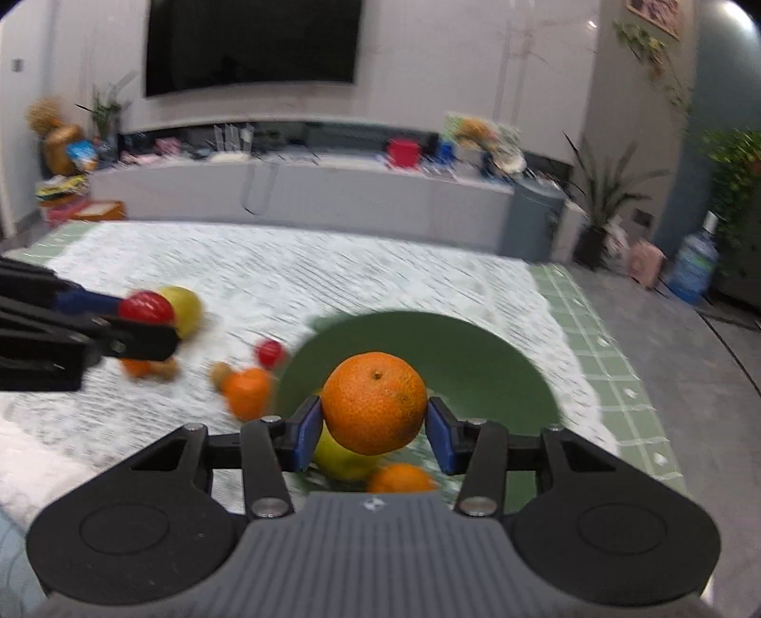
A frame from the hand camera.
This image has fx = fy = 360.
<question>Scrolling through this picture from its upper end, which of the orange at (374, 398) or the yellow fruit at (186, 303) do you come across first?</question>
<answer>the yellow fruit</answer>
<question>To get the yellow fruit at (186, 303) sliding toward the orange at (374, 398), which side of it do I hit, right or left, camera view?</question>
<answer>left</answer>
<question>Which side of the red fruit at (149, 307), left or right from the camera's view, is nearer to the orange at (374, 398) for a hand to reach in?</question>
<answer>right</answer>
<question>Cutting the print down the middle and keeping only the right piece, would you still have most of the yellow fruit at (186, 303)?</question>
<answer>no</answer>
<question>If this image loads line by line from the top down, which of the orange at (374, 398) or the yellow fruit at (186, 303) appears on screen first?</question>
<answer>the yellow fruit</answer>
